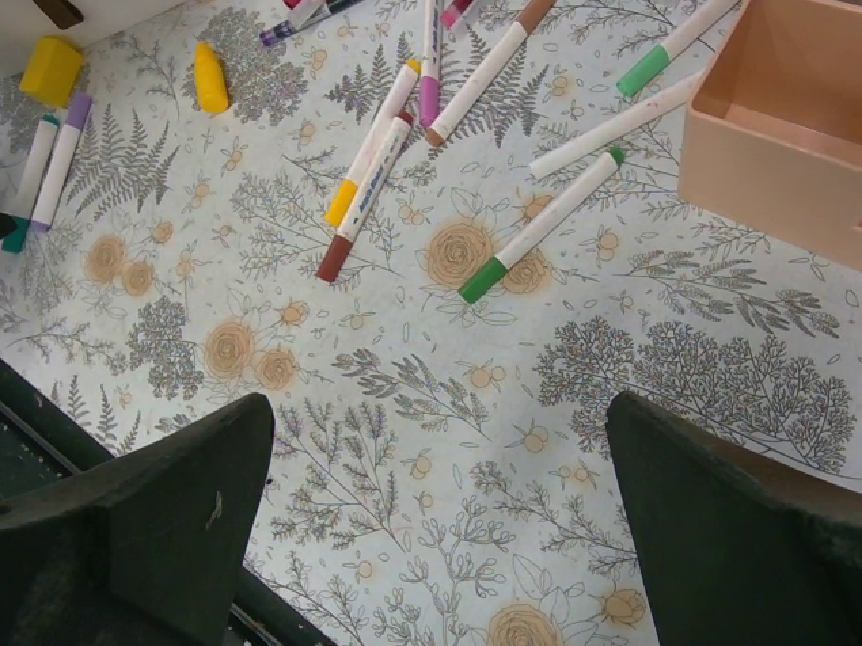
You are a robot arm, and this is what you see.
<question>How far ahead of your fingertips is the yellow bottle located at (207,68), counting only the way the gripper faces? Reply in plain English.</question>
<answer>Along the tool axis, the yellow bottle located at (207,68) sits beyond the tool tip by 35 cm.</answer>
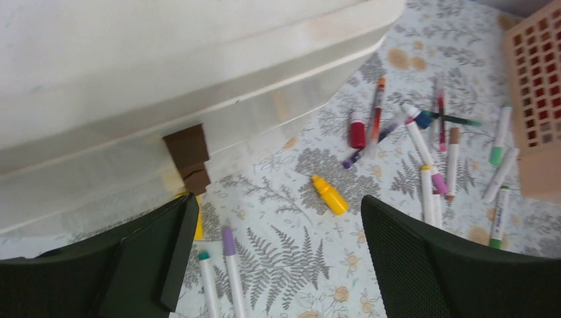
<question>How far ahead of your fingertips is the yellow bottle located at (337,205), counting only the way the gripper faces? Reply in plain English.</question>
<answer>Along the tool axis, the yellow bottle located at (337,205) sits beyond the tool tip by 11 cm.</answer>
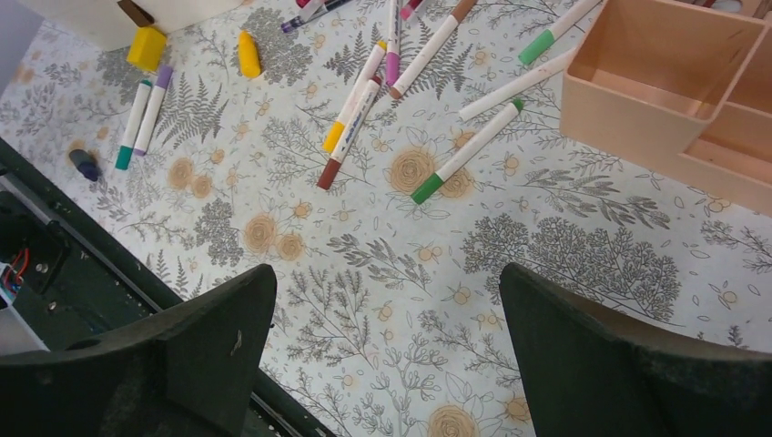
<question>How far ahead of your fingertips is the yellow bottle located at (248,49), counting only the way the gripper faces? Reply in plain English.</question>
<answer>Along the tool axis, the yellow bottle located at (248,49) sits beyond the tool tip by 36 cm.</answer>
